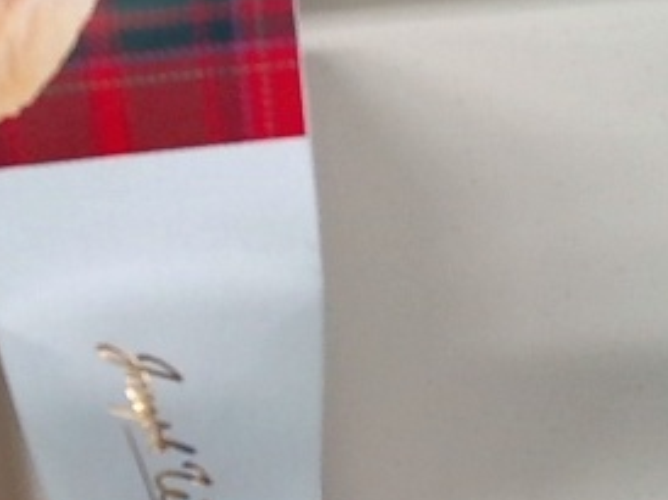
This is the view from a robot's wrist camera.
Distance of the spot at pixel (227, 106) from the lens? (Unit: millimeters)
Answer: 116 millimeters
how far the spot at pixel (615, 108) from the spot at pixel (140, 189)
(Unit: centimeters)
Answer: 13.1 centimeters
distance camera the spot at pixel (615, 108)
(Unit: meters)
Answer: 0.211 meters
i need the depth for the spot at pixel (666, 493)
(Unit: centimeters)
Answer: 21.6 centimeters
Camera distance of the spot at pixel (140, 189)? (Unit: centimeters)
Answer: 11.4 centimeters
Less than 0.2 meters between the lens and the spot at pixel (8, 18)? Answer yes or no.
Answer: Yes
